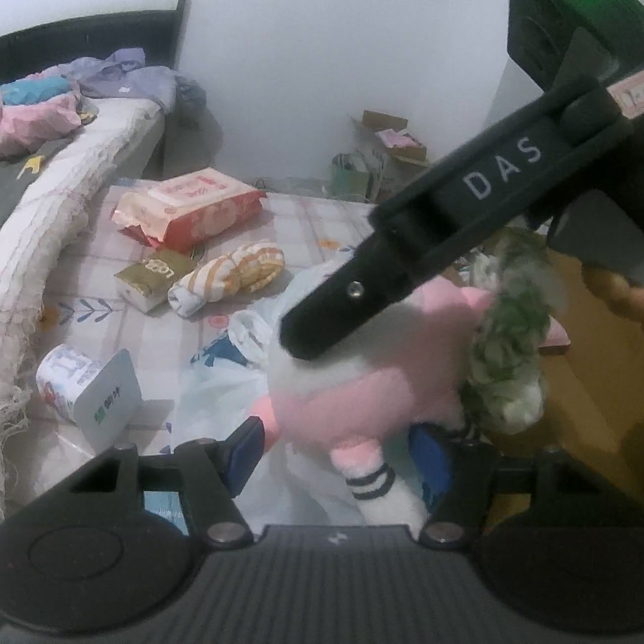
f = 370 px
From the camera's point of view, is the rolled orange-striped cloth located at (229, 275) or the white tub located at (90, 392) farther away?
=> The rolled orange-striped cloth
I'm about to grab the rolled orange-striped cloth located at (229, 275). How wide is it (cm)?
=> ~4.1 centimeters
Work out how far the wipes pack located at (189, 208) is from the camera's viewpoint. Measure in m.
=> ~0.391 meters
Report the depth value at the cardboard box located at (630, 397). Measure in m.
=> ~0.342 meters
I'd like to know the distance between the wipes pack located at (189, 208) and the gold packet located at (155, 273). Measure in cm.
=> ~10.9 centimeters
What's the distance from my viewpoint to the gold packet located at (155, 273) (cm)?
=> ~32.6 centimeters
